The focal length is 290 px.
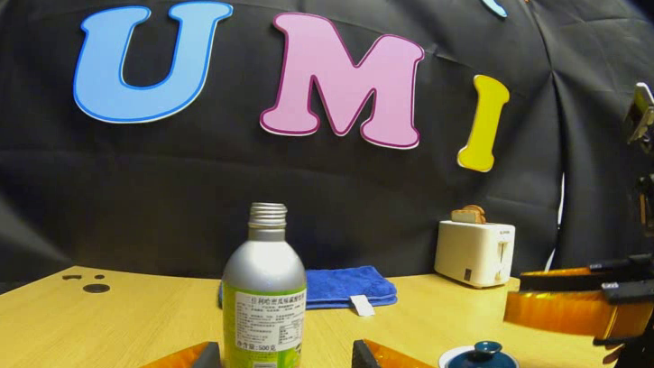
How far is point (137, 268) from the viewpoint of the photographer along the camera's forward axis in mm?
456

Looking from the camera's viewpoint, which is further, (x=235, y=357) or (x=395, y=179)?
(x=395, y=179)

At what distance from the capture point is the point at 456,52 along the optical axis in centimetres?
63.8

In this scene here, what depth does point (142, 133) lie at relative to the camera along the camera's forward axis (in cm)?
43.6

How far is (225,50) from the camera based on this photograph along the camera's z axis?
0.471m

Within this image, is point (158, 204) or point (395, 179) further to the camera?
point (395, 179)

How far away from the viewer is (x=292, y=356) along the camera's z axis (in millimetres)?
171

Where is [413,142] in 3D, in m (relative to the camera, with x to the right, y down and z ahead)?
(0.182, -0.101, 0.581)

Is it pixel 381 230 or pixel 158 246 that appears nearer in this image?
pixel 158 246

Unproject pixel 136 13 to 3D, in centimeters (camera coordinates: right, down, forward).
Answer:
(-37.9, -43.8, 41.3)

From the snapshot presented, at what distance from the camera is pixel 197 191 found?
478 millimetres

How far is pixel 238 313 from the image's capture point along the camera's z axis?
0.162 meters

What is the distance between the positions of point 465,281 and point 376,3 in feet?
2.507

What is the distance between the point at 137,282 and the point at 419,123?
0.677 metres

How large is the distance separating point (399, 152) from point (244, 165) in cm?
31.5

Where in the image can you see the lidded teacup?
(479, 363)

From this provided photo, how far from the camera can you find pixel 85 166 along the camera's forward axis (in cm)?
40.6

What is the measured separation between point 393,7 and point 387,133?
39.5cm
